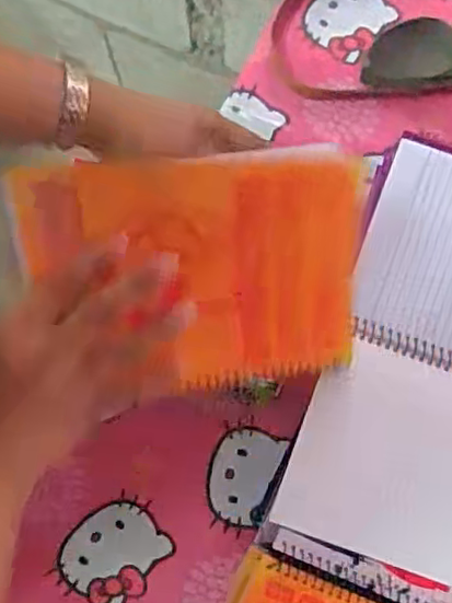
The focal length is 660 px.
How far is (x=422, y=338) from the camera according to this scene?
46.3cm

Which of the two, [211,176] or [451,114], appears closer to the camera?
[211,176]

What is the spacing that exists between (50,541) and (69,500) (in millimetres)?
34

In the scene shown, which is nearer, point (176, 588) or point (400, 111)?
point (176, 588)

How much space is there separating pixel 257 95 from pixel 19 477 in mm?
397

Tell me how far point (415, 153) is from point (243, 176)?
0.17m

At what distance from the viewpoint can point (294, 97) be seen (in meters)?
0.61

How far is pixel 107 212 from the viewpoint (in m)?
0.40

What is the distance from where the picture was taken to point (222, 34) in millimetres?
1003

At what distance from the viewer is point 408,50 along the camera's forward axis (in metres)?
0.60

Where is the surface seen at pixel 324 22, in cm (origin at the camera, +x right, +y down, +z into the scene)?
(9.1, -25.2, 63.0)

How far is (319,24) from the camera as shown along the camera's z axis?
63.1cm

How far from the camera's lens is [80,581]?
1.690 feet

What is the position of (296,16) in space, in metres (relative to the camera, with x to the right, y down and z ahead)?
(0.066, -0.259, 0.637)

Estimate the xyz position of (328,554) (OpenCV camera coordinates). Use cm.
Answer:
(6.9, 17.0, 42.8)

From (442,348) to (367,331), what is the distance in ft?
0.18

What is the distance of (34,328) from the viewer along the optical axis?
378 mm

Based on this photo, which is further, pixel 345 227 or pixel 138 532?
pixel 138 532

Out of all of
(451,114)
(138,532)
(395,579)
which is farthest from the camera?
(451,114)

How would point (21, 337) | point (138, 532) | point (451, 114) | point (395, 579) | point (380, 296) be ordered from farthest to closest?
point (451, 114) > point (138, 532) > point (380, 296) > point (395, 579) > point (21, 337)

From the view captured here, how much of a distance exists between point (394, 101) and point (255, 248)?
271mm

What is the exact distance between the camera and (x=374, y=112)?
605 mm

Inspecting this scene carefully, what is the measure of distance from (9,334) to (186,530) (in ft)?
0.78
